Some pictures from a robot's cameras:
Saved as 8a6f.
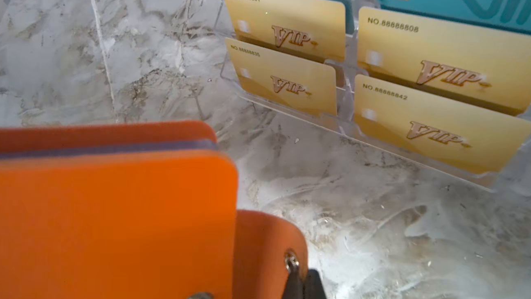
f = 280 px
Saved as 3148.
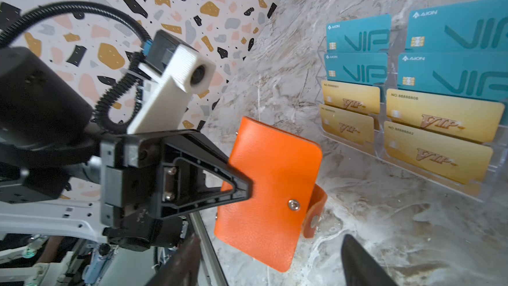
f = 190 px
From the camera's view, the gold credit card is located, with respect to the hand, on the right.
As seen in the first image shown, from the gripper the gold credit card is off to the right.
